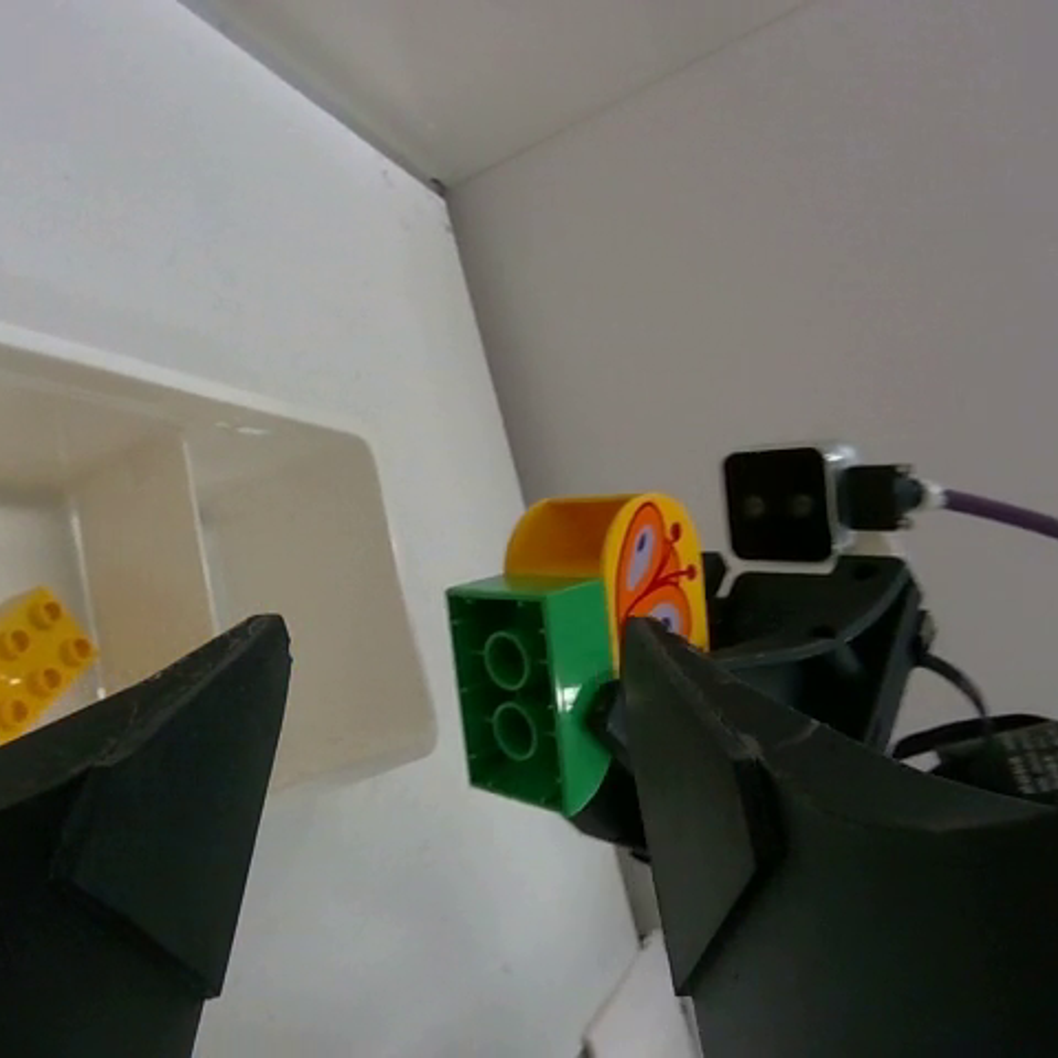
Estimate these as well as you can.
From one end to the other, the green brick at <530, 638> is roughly 4.8 centimeters.
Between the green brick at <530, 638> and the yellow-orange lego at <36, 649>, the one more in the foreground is the green brick.
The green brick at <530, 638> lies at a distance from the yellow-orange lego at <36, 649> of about 18.5 centimeters.
